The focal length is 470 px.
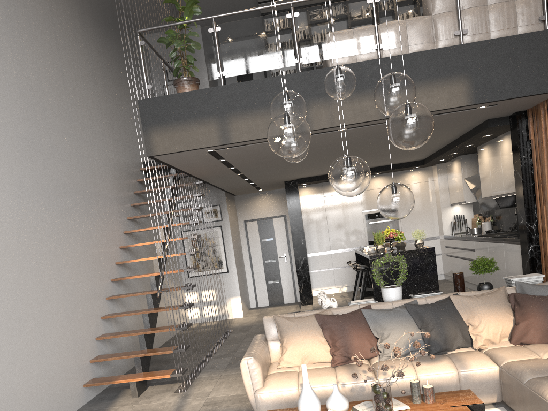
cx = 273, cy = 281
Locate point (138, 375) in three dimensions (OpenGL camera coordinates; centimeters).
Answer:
(-157, -110, -546)

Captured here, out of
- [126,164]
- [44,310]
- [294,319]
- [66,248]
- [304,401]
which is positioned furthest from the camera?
[126,164]

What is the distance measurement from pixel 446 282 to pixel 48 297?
280 inches

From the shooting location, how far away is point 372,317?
173 inches

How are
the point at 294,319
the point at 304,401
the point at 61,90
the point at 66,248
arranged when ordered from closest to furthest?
the point at 304,401, the point at 294,319, the point at 66,248, the point at 61,90

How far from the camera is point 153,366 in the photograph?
6.71 metres

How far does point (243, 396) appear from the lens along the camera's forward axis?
491 cm

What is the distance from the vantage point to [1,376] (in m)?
4.09

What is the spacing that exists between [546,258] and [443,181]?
158 inches

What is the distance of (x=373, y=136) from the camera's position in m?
5.77

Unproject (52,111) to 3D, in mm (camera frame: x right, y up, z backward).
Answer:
(-2615, 2013, -5523)

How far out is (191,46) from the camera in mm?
4984

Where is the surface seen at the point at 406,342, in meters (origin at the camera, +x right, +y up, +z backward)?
(1.20, -0.55, -4.21)

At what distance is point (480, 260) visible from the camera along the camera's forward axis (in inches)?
189

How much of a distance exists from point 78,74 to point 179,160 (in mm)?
2202

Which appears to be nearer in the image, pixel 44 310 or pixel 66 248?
pixel 44 310

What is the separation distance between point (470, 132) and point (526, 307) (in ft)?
10.4

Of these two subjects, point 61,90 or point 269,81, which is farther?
point 61,90

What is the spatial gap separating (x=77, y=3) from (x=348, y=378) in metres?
6.41

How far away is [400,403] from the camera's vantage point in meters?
3.14

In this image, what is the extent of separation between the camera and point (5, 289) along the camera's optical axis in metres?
4.28

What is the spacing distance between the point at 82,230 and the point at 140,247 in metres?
1.90
